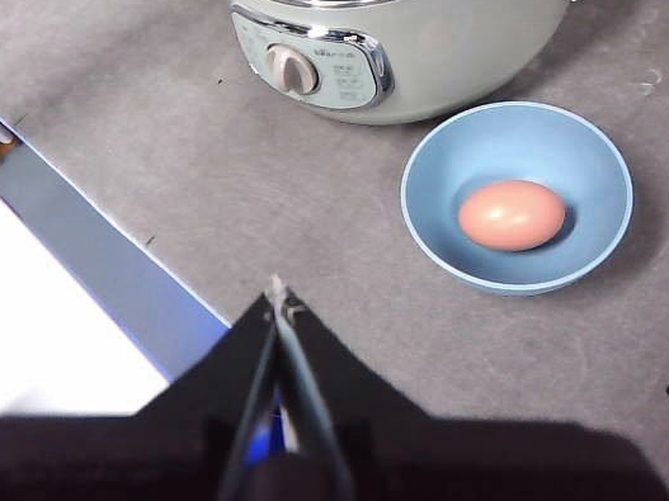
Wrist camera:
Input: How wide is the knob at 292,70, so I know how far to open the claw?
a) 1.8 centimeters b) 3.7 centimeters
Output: b
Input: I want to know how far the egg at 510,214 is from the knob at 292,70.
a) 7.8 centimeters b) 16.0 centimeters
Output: b
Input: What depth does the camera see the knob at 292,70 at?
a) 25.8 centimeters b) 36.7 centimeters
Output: b
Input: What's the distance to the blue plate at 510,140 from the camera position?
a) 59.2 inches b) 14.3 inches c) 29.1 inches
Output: b
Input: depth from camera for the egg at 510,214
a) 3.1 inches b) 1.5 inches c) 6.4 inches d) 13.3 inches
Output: d
